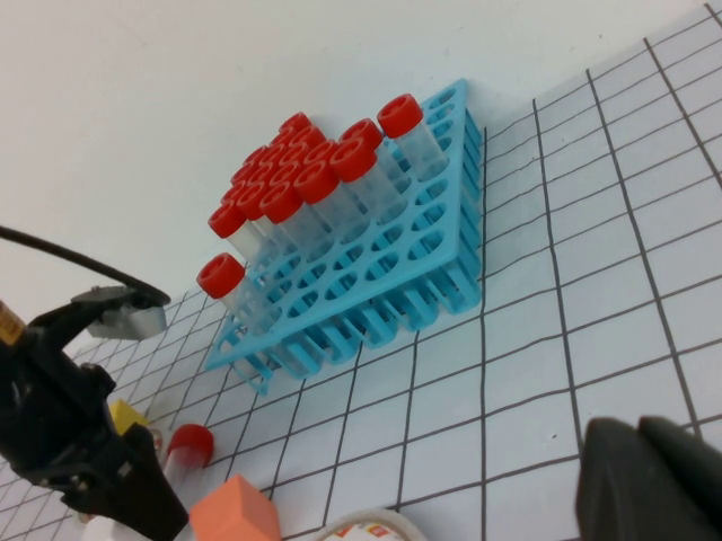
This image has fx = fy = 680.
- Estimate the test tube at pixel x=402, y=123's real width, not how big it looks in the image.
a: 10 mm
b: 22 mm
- b: 22 mm
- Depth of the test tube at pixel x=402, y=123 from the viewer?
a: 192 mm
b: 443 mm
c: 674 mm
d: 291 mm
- b: 443 mm
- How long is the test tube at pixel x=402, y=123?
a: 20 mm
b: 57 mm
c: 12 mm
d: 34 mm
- b: 57 mm
